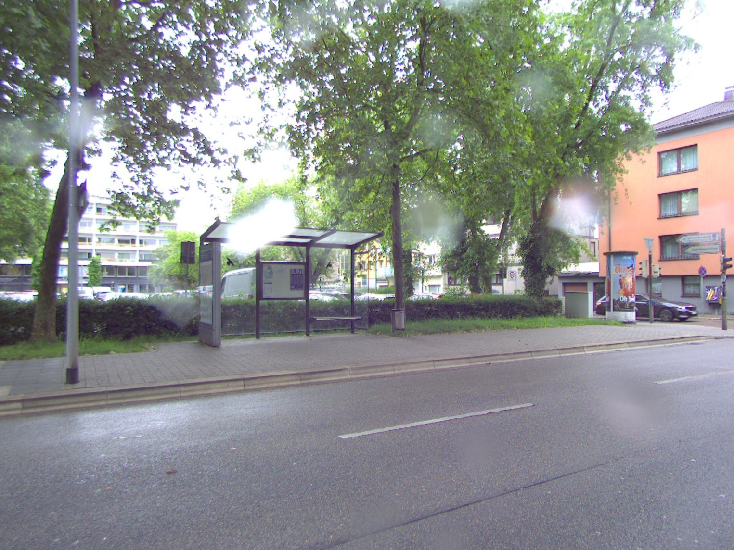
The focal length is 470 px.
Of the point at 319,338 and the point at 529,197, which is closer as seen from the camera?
the point at 319,338

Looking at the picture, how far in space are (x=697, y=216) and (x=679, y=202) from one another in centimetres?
154

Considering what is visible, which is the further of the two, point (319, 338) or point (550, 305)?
point (550, 305)

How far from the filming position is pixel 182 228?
2878 inches

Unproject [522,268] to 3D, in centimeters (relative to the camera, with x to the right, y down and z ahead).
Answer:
(718, -28, 2222)

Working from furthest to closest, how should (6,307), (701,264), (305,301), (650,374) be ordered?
1. (701,264)
2. (305,301)
3. (6,307)
4. (650,374)

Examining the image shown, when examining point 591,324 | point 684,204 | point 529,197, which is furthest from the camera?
point 684,204

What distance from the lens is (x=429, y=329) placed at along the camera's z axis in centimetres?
1418

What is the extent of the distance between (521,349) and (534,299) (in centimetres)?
1122

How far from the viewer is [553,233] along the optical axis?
23.0 meters

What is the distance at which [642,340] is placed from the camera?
45.9 feet

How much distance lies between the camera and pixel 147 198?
1605 cm

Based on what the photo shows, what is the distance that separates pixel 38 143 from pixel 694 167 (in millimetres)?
37253

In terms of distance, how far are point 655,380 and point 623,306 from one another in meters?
16.1

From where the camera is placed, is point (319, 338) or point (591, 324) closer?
point (319, 338)

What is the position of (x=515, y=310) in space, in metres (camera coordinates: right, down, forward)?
(6.41, 1.50, 20.86)

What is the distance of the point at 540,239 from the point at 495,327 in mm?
7619

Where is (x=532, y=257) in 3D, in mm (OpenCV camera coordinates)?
(7481, -753, 21813)

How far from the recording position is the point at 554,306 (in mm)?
23064

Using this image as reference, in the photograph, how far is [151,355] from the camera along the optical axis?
902cm

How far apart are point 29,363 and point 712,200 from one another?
36219mm

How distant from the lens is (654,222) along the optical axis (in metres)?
33.4

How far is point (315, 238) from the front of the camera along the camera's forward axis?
44.8ft
